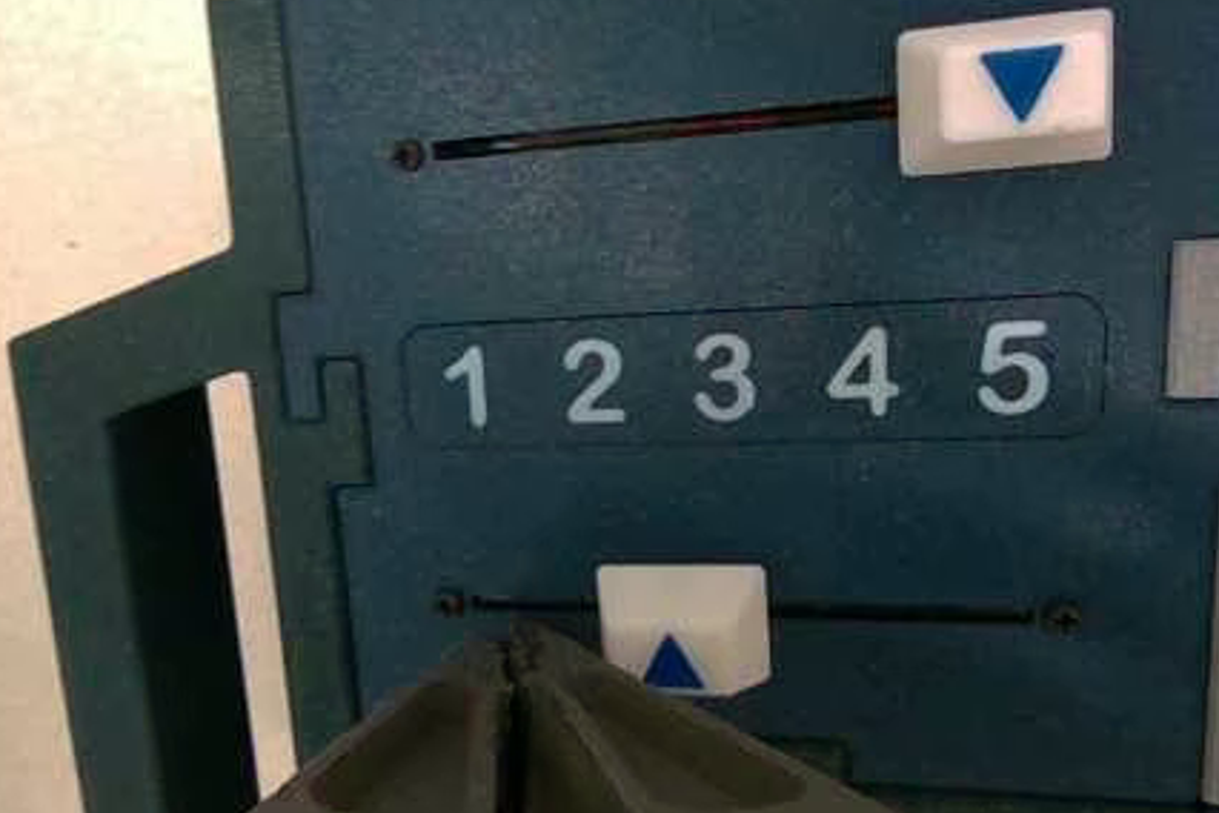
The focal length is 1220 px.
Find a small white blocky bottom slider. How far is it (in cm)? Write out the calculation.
Location: (679, 608)
Edges: (602, 629), (768, 629)
Size in pixels = 768 − 602 = 166 px
Physical size ≈ 1.9 cm
Distance from the camera = focal length × physical size / size in pixels = 1220 × 1.9 / 166 = 14.0 cm
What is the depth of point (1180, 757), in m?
0.131
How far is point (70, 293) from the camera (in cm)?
25.9
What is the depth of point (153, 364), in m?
0.159
